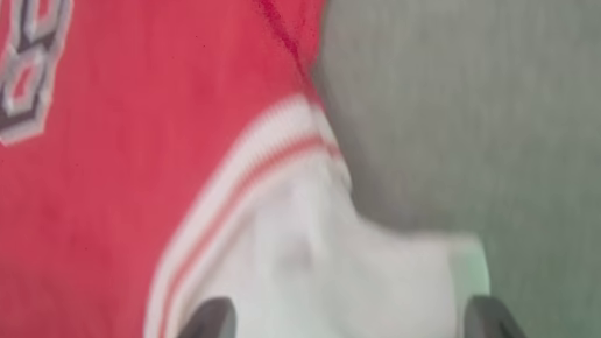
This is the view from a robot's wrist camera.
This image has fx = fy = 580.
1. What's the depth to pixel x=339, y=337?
Looks like 11.8 centimetres.
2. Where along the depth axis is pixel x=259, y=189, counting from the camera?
It's 13.4 centimetres away.
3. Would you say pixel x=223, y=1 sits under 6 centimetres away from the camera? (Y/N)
N
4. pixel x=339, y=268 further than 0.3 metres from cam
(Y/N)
N
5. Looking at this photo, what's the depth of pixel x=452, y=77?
Roughly 12.6 centimetres from the viewpoint.
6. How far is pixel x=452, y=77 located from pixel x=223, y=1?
About 5.6 centimetres.
